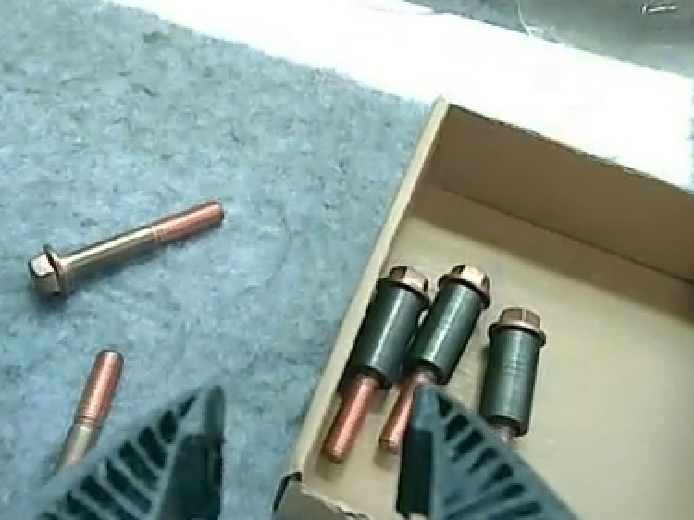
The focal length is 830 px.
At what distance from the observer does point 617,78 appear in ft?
1.326

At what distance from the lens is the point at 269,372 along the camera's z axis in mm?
301

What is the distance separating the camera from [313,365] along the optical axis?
30.5cm

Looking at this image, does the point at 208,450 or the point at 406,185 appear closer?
the point at 208,450

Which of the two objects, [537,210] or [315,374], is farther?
[537,210]

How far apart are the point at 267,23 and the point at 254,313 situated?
15.0cm

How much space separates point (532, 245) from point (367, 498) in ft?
0.416

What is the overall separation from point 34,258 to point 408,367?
0.457ft

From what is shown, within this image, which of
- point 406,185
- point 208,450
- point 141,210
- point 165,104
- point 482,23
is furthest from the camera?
point 482,23

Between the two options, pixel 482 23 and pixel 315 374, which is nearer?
pixel 315 374

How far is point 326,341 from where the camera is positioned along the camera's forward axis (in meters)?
0.311

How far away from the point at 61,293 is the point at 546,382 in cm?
18.1

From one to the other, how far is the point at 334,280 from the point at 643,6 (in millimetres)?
231

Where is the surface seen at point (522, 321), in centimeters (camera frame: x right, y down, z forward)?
(6.3, 2.2, 30.5)

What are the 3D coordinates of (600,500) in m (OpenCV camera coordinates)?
(0.088, 0.084, 0.299)

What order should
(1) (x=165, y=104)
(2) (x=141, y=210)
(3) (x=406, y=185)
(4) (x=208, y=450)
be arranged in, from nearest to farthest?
1. (4) (x=208, y=450)
2. (3) (x=406, y=185)
3. (2) (x=141, y=210)
4. (1) (x=165, y=104)

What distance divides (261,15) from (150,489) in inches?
12.47

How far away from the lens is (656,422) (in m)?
0.317

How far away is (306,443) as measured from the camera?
9.26 inches

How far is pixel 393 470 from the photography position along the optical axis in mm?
290

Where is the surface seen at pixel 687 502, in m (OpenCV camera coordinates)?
(0.119, 0.085, 0.304)

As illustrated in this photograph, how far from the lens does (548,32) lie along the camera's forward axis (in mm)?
412

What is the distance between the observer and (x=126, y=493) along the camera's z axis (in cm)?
10.4
